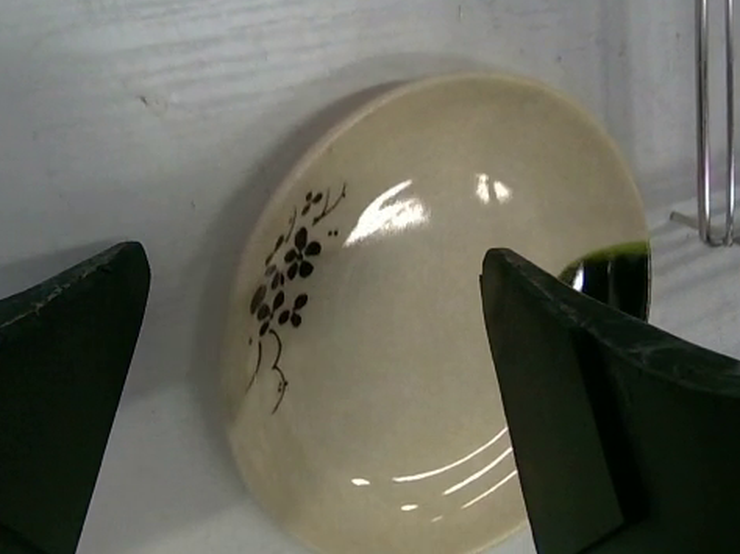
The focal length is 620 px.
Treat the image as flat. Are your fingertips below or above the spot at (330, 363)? above
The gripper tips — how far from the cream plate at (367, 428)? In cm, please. 7.2 centimeters
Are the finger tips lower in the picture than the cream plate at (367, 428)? no
